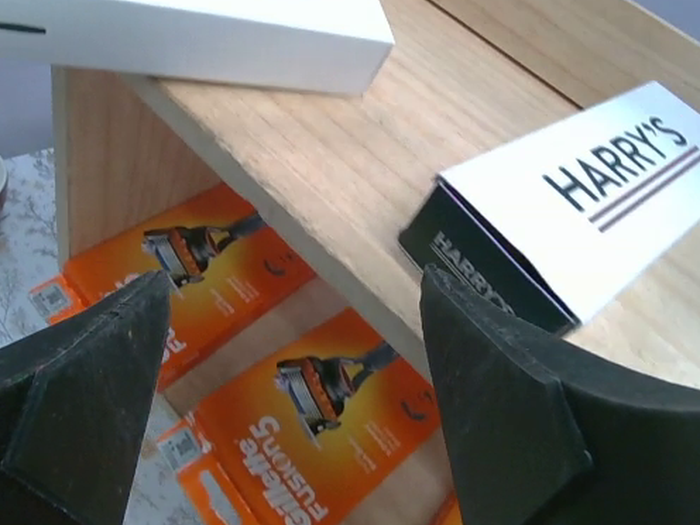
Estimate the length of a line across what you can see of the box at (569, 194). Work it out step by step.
Real size ~ 5.6 cm
Opposite edges: (519, 139), (640, 273)
Size in pixels = sqrt((640 - 519)**2 + (273 - 139)**2) = 181 px
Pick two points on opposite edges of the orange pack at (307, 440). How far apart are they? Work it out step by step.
Real size ~ 9.8 cm
Opposite edges: (255, 366), (353, 506)
Size in pixels = sqrt((353 - 255)**2 + (506 - 366)**2) = 171 px
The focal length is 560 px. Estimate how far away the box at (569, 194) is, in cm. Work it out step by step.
Distance from the camera = focal length * real size / size in pixels = 560 * 5.6 / 181 = 17.3 cm
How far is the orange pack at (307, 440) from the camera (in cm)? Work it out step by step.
Distance from the camera = focal length * real size / size in pixels = 560 * 9.8 / 171 = 32.1 cm
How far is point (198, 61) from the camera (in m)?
0.201
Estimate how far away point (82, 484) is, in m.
0.090
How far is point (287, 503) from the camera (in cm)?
30.4
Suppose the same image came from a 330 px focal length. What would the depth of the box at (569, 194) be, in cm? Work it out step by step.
Distance from the camera = focal length * real size / size in pixels = 330 * 5.6 / 181 = 10.2 cm
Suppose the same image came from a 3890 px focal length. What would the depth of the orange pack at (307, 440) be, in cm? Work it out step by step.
Distance from the camera = focal length * real size / size in pixels = 3890 * 9.8 / 171 = 222.9 cm
